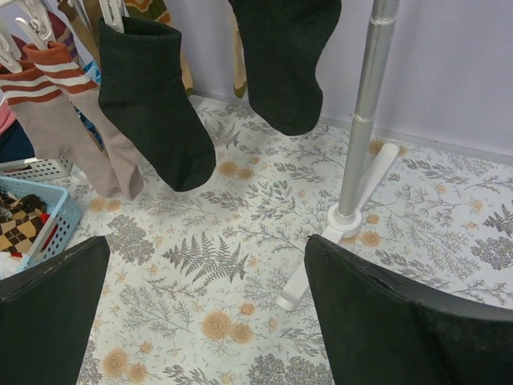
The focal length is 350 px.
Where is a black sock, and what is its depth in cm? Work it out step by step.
Location: (143, 102)
Endpoints: (106, 116), (185, 93)
Apparent size = √((185 - 106)² + (116 - 93)²) = 82 px
Real size ≈ 9.1 cm
Distance from the camera = focal length · real size / apparent size = 350 · 9.1 / 82 = 38.8 cm
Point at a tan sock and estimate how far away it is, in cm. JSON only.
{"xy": [52, 59], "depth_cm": 35.5}
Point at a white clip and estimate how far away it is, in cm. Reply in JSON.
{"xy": [111, 18], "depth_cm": 30.3}
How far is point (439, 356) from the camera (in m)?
0.062
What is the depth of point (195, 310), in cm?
57.1
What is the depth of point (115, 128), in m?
0.432
